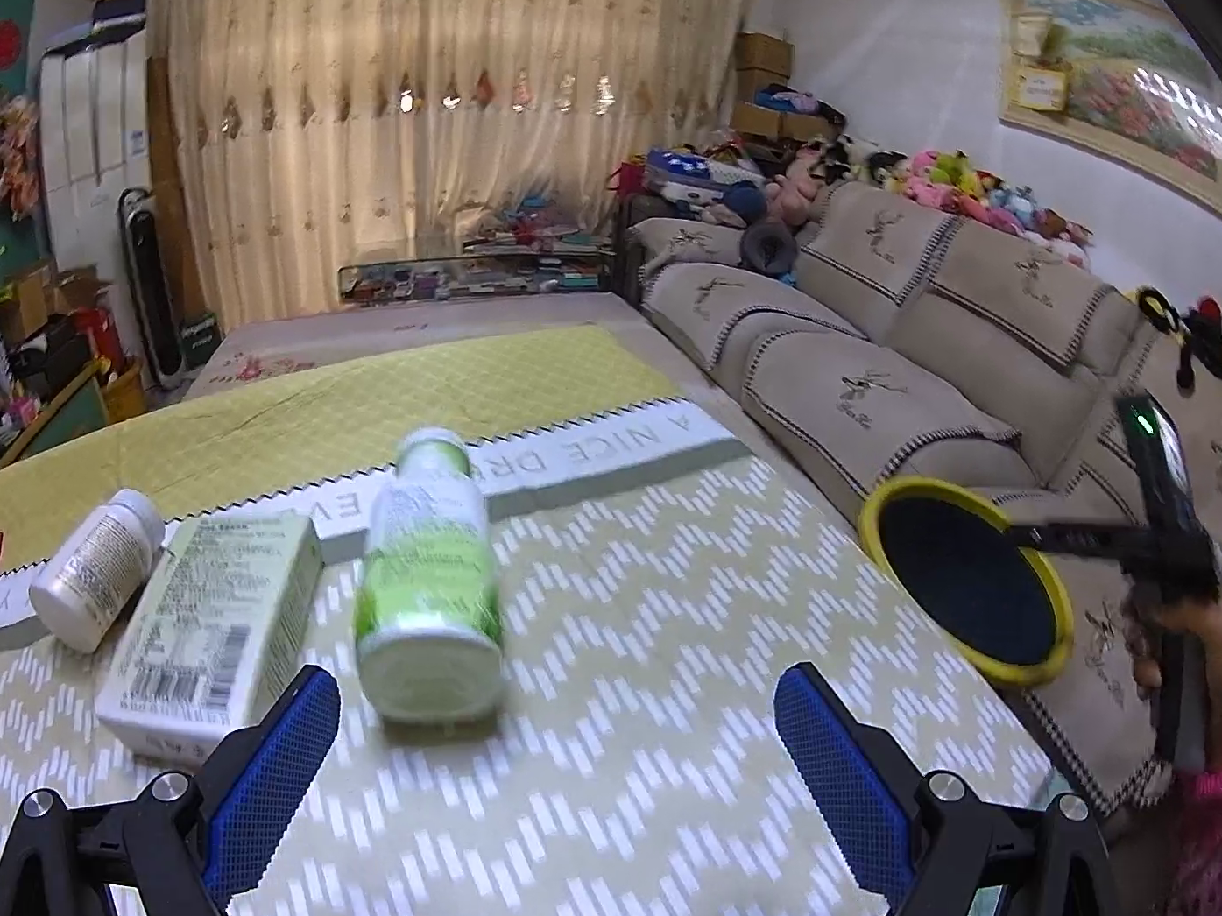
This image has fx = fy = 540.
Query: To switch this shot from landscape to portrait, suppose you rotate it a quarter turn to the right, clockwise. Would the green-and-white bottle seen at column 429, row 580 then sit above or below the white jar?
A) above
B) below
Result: B) below
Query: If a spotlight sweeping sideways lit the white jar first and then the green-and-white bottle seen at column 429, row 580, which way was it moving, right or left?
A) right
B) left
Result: A) right
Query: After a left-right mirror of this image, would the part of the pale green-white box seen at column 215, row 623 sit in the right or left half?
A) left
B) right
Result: B) right
